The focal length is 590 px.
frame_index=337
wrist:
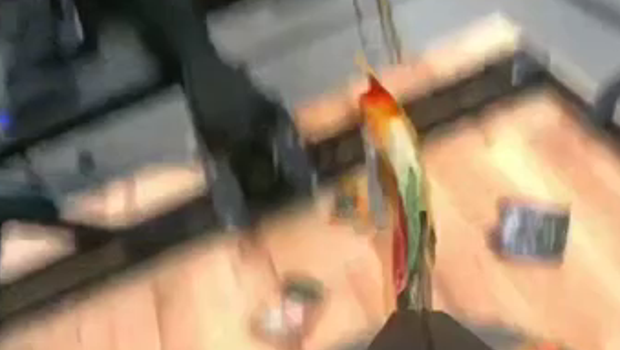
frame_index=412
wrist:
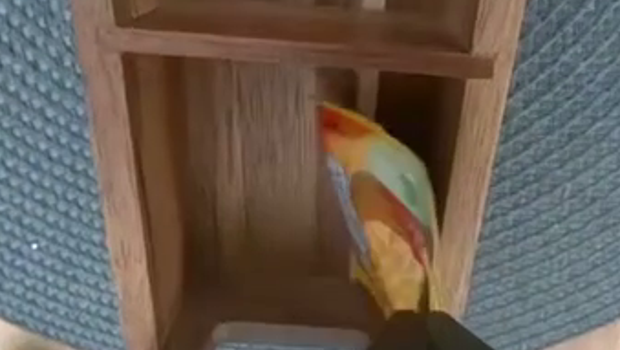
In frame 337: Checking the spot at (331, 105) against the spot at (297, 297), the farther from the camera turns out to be the spot at (331, 105).
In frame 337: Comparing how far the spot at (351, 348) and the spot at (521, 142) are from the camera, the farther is the spot at (521, 142).
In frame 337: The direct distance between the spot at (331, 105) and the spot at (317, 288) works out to 30.6 cm.
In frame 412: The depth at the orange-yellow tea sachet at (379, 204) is 11.8 cm.
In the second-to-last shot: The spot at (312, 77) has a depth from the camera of 254.3 cm.
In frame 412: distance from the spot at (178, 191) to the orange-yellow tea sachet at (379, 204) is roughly 5.3 cm
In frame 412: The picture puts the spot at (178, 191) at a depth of 14.5 cm.
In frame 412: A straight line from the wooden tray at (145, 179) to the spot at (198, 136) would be 3.2 cm long.
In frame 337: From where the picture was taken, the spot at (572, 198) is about 58.4 cm away.
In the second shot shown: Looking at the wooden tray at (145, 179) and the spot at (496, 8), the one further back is the wooden tray at (145, 179).
